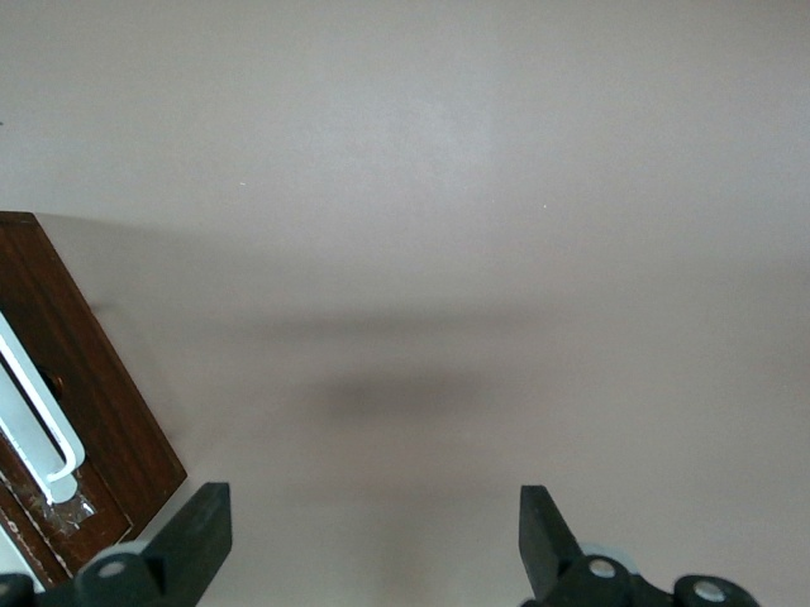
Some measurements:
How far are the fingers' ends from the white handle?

43.2 cm

